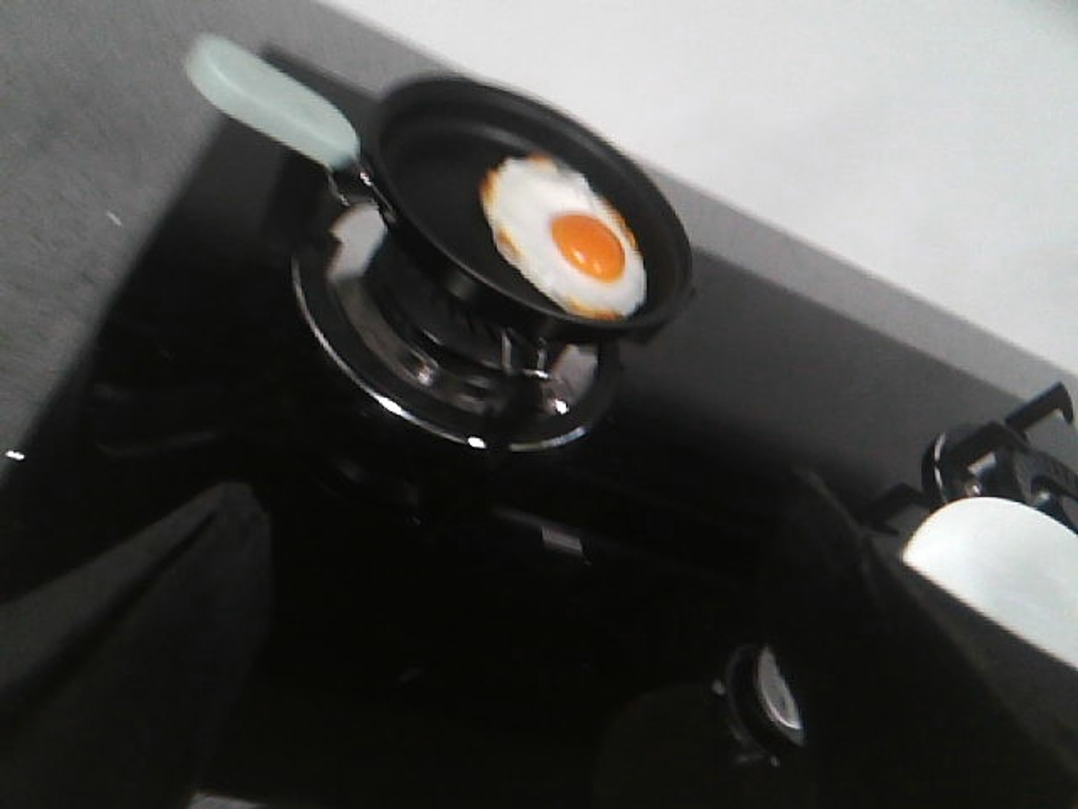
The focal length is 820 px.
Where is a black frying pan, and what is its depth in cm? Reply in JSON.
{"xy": [440, 133], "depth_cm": 40.6}
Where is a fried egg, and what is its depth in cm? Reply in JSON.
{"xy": [566, 240], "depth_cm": 37.8}
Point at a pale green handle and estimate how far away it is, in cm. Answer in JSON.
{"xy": [238, 83], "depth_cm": 27.2}
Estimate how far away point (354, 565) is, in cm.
31.0
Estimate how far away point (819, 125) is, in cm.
65.1
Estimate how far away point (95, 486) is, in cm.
28.1
